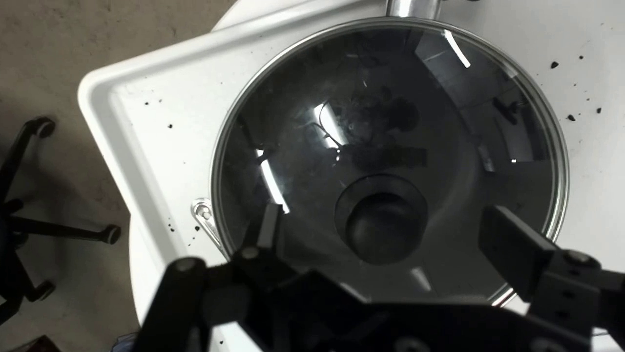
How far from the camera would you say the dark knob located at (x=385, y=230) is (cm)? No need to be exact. 21cm
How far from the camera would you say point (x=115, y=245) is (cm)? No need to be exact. 131cm
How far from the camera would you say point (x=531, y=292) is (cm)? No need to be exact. 13cm
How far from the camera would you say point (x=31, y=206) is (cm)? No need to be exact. 127cm
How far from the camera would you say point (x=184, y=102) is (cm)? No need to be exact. 35cm
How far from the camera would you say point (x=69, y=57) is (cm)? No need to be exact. 109cm
